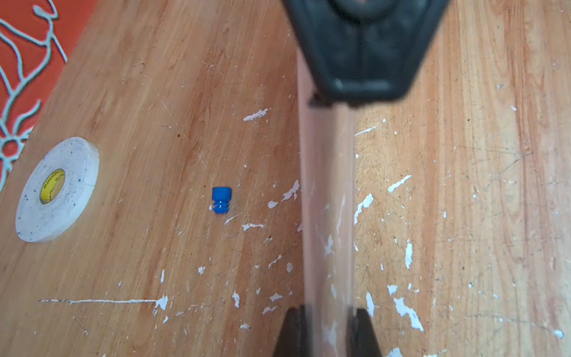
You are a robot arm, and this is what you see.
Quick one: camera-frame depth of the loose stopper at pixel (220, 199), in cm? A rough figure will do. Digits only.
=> 28
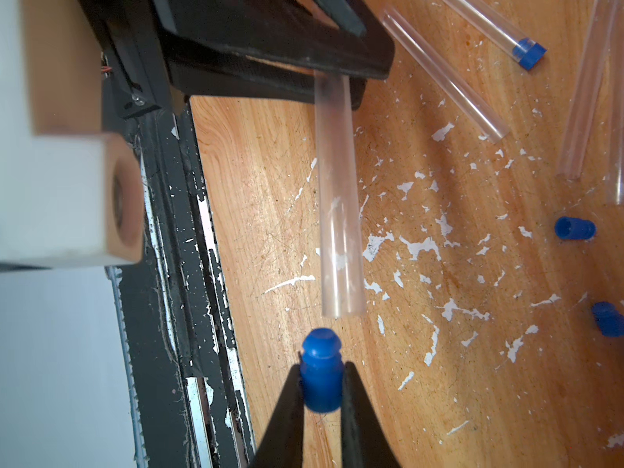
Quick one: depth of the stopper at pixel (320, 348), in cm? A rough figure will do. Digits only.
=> 9
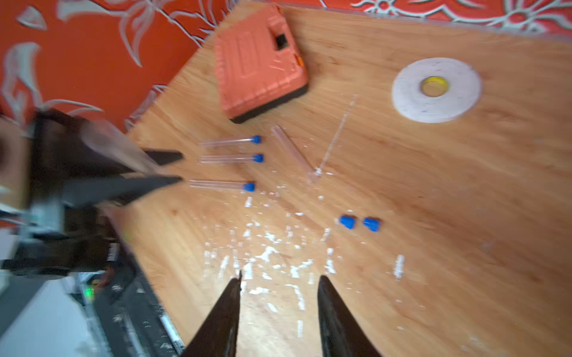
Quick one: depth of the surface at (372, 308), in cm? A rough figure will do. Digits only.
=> 26
